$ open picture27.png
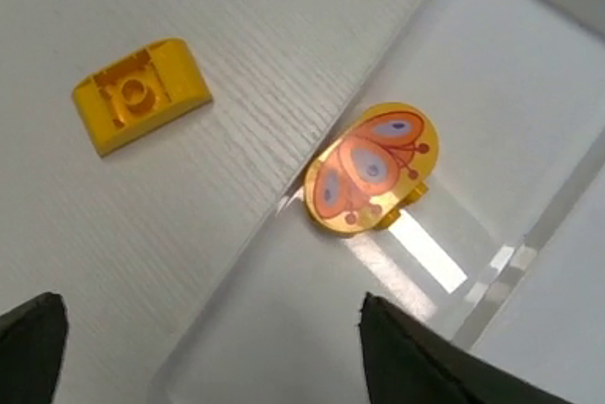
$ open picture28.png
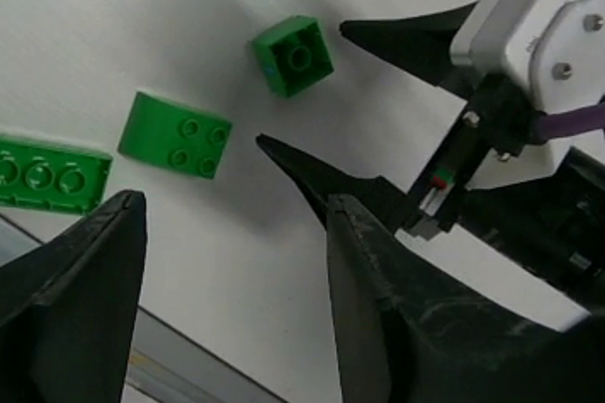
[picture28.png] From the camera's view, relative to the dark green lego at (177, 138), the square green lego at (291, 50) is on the right.
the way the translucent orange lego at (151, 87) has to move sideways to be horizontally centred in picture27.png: right.
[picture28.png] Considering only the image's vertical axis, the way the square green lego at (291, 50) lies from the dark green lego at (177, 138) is up.
